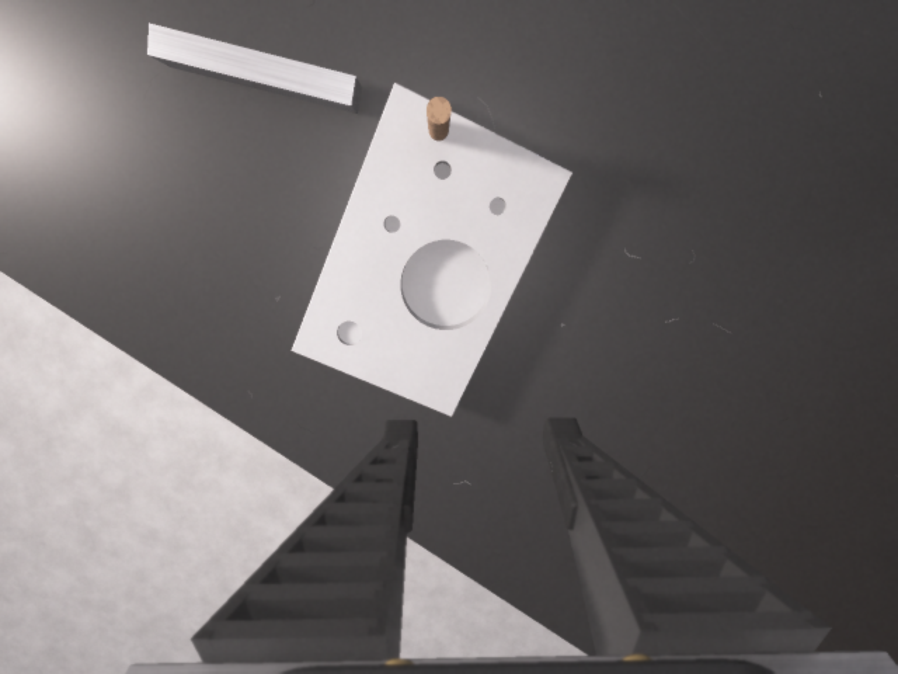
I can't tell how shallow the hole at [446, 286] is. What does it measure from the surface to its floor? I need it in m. 0.010 m
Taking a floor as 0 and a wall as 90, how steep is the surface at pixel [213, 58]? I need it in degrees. 0 deg
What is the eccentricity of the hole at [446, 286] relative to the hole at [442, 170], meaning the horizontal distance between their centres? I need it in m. 0.058 m
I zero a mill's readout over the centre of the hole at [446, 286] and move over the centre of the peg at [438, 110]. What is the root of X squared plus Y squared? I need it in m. 0.077 m
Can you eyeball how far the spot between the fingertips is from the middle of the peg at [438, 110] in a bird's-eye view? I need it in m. 0.101 m
